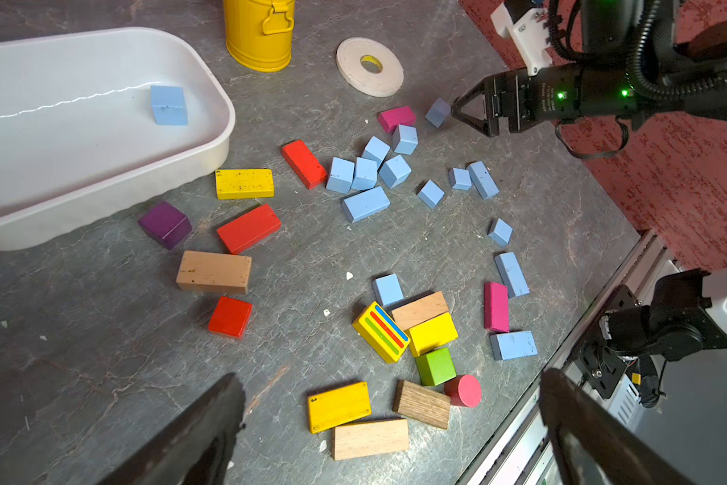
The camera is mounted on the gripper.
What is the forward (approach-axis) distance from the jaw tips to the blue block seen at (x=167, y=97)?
29.8 cm
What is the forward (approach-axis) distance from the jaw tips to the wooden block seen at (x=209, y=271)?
16.9 cm
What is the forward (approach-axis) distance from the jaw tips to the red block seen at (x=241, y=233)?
21.9 cm
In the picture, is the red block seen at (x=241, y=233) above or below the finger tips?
above
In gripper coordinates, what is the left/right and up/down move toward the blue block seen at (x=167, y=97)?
left 25.3 cm, up 4.5 cm
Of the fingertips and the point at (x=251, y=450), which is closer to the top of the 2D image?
the fingertips
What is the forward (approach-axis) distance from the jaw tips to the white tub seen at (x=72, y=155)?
23.8 cm
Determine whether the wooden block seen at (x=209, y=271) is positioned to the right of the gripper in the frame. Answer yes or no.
no
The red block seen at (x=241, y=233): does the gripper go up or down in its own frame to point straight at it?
down
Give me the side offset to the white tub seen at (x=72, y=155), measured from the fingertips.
left 32.7 cm
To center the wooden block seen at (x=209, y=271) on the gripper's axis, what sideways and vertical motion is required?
left 17.3 cm, down 8.6 cm
